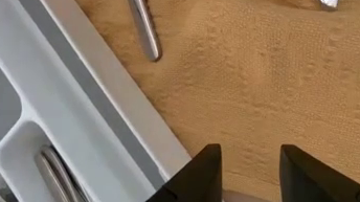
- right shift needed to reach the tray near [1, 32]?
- no
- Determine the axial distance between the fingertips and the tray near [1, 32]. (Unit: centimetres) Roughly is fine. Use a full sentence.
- Along where the gripper points, the separation between its tips and the tray near [1, 32] is 15 centimetres.
